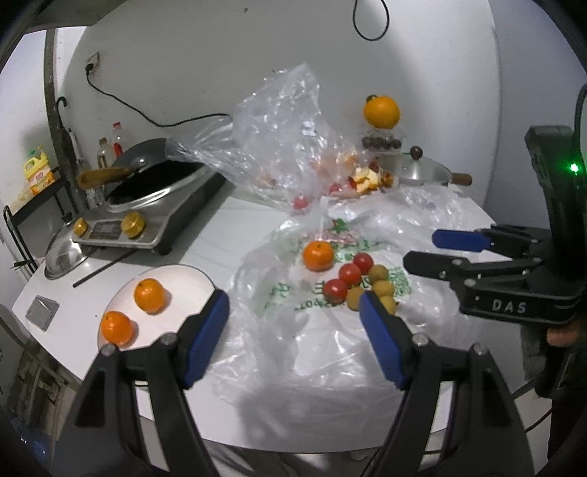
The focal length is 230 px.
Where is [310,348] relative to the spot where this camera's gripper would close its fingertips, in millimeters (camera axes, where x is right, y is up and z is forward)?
(18, -76, 74)

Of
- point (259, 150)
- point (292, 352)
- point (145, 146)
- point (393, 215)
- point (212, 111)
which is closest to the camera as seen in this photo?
point (292, 352)

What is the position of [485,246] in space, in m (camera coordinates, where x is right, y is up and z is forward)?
(0.166, -0.008, 0.140)

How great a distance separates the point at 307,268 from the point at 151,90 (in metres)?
0.781

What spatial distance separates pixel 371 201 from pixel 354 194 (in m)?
0.114

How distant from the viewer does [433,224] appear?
0.250m

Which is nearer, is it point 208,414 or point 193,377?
point 193,377

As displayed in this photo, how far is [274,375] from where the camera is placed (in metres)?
0.171

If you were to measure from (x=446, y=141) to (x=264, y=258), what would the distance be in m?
0.737

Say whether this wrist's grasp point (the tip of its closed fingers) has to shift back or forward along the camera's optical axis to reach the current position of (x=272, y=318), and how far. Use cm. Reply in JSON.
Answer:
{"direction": "forward", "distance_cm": 10.4}

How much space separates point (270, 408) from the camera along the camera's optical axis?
15.5 centimetres

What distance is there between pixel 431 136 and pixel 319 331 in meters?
0.716

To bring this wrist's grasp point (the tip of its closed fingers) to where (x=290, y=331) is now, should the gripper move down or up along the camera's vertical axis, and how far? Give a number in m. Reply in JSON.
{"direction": "down", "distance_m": 0.065}

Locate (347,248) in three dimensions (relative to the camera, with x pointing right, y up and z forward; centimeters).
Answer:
(7.9, -1.6, 31.6)

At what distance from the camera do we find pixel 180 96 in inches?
22.13

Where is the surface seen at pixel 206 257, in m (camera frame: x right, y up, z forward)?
(-0.138, -0.032, 0.342)

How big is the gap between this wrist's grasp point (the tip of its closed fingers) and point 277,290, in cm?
14.2

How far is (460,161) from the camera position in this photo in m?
0.616

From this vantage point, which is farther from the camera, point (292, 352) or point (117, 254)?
point (117, 254)

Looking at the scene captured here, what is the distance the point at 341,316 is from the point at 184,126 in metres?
0.724

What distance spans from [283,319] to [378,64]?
2.297 feet

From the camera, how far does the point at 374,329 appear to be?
92 millimetres

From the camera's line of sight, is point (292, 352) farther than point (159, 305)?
No

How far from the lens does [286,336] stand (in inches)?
8.49

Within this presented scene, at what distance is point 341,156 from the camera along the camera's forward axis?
41.5cm

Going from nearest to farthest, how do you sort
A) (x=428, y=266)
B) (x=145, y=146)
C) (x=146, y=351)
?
(x=146, y=351), (x=428, y=266), (x=145, y=146)

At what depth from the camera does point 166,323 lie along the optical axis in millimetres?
233
